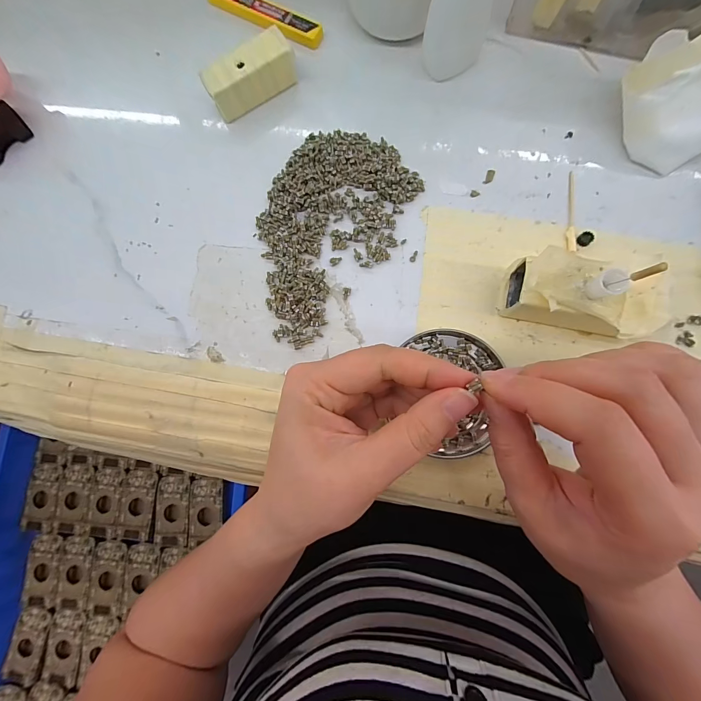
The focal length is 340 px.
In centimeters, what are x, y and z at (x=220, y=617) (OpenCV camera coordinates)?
(-7.7, 15.9, 20.0)

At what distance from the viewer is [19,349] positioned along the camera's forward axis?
24.8cm

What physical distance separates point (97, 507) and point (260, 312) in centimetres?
48.2

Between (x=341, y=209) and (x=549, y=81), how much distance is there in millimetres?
179

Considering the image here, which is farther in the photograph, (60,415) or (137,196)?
(137,196)

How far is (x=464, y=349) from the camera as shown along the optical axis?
0.720ft

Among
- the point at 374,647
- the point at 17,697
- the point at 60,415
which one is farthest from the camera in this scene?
the point at 17,697

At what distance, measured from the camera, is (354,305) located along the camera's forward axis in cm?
23.5

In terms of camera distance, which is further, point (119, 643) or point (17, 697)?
point (17, 697)

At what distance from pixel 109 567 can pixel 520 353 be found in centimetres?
62.0

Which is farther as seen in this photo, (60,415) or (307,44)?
(307,44)

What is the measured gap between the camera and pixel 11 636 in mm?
485

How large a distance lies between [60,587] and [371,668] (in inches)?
21.72

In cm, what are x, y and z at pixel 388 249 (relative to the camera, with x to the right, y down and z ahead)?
(2.7, -7.1, 23.7)

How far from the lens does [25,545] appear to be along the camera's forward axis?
509 mm

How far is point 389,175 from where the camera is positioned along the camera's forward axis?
23.8 cm

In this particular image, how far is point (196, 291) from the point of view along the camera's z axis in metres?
0.25

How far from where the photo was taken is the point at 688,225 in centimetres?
22.6

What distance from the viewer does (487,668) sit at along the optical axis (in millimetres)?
201

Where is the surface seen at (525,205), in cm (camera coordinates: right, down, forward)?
(12.2, -10.1, 23.5)

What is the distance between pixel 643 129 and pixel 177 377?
352 mm

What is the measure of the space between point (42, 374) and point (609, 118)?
44.1 centimetres

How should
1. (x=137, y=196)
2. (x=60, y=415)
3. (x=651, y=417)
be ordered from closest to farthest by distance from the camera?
(x=651, y=417) → (x=60, y=415) → (x=137, y=196)
